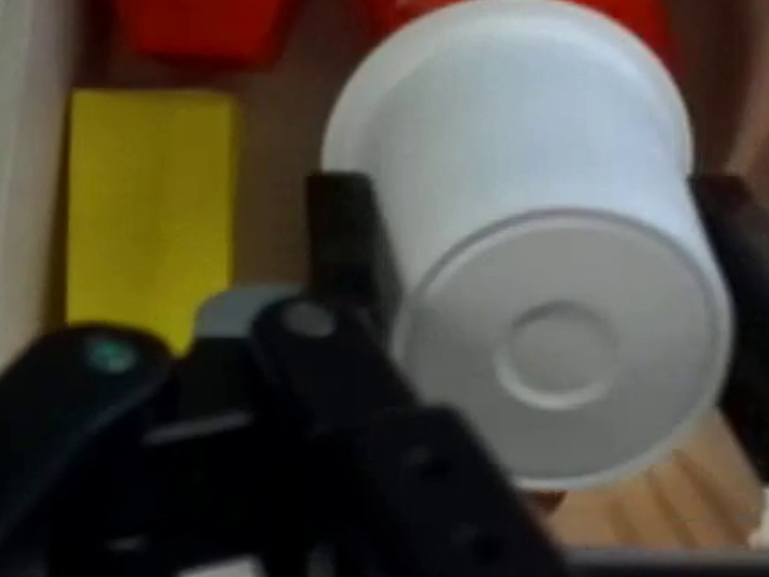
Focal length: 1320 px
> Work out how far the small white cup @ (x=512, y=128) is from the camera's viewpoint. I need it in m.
0.149m
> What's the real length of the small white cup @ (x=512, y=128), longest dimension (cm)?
6.3cm
